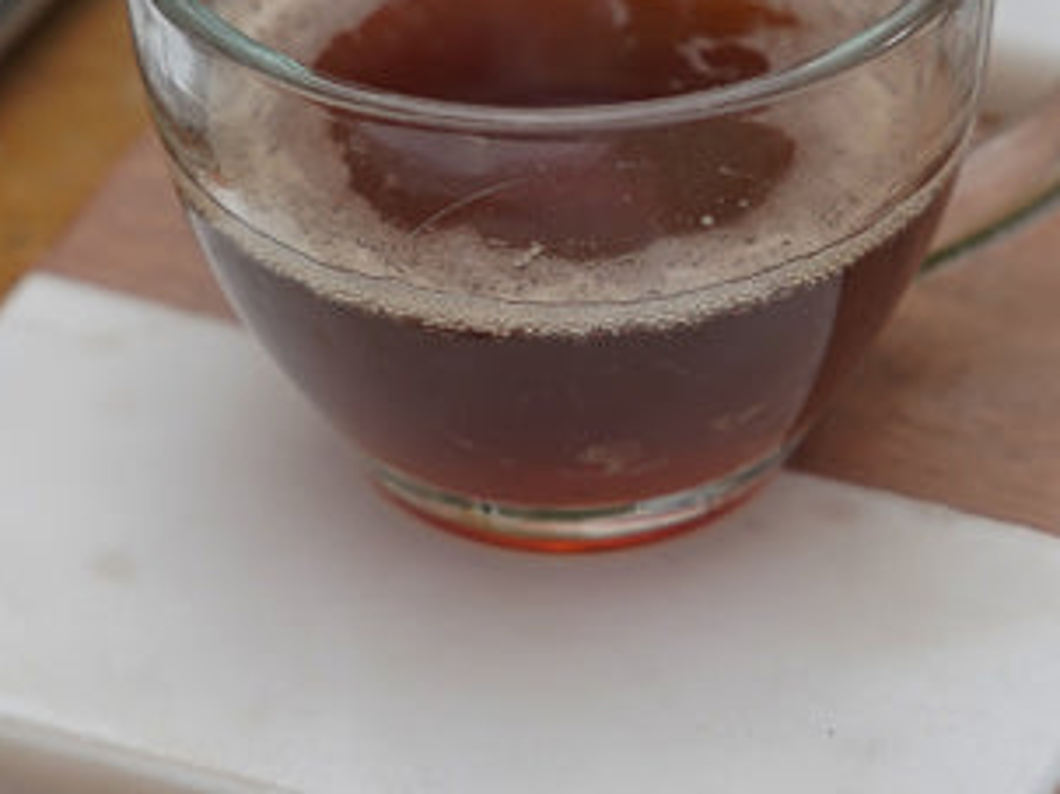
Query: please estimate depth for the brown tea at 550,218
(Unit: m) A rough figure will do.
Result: The brown tea at 550,218 sits about 0.52 m away.
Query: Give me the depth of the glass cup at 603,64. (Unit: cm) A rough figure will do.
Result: Approximately 56 cm.
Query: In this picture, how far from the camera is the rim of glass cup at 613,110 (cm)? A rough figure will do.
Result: 51 cm from the camera.
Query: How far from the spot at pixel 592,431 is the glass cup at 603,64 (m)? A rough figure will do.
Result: Just about 0.04 m.
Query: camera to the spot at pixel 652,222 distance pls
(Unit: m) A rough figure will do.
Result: 0.52 m, roughly.
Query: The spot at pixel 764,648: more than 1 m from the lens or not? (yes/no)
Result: No.
